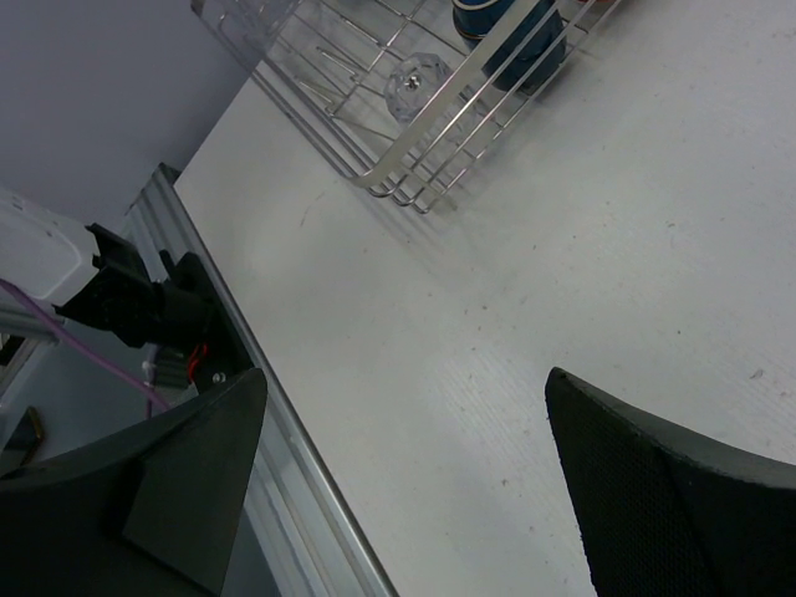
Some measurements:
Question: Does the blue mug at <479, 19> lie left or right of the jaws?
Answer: right

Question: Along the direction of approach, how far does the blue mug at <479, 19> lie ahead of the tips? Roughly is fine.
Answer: 10 inches

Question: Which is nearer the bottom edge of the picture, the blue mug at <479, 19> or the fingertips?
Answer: the fingertips

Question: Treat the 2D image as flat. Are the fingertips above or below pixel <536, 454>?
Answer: above

